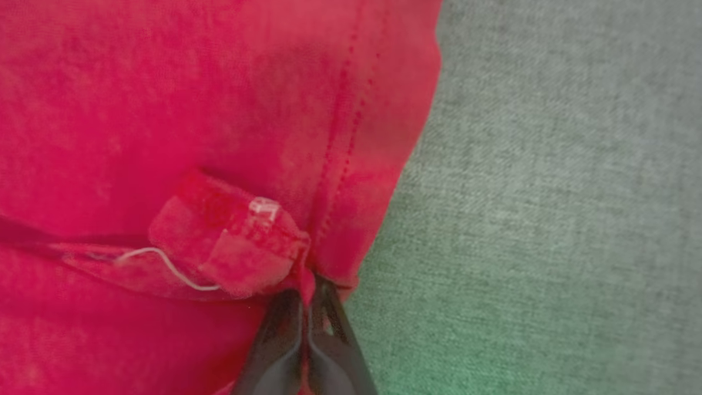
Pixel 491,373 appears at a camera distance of 4 in.
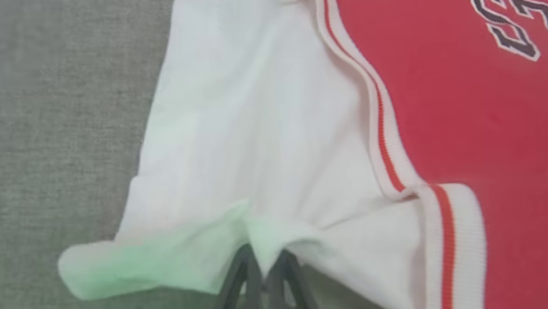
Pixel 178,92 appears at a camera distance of 5 in.
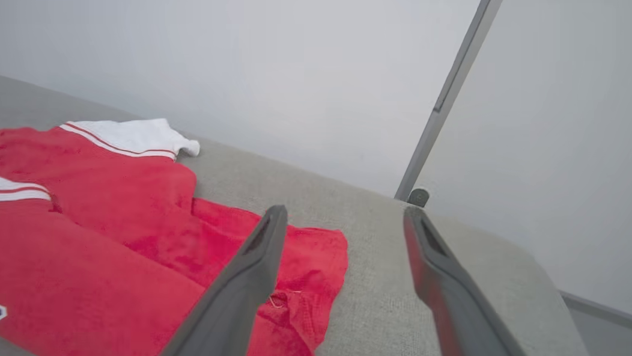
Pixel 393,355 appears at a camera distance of 10 in.
